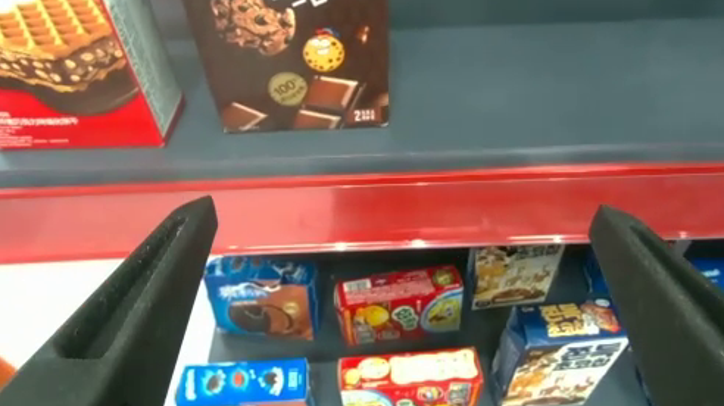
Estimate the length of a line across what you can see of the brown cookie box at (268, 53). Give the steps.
Physical span ≈ 8.6 cm
Edges: (200, 53), (387, 53)
Span in the image = 387 - 200 = 187 px
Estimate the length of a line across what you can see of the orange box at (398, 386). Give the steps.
Physical span ≈ 14.0 cm
Edges: (341, 391), (483, 380)
Span in the image = √((483 - 341)² + (391 - 380)²) = 142 px
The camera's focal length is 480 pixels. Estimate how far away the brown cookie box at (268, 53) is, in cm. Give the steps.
Depth = focal length · physical span / span in the image = 480 · 8.6 / 187 = 22.1 cm
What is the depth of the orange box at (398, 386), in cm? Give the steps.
Depth = focal length · physical span / span in the image = 480 · 14.0 / 142 = 47.3 cm
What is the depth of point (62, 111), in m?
0.23
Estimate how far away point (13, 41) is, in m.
0.21
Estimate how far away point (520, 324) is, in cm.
44.2
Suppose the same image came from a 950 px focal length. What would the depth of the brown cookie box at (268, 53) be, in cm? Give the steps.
Depth = focal length · physical span / span in the image = 950 · 8.6 / 187 = 43.7 cm
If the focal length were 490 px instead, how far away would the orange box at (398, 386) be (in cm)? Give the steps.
Depth = focal length · physical span / span in the image = 490 · 14.0 / 142 = 48.3 cm
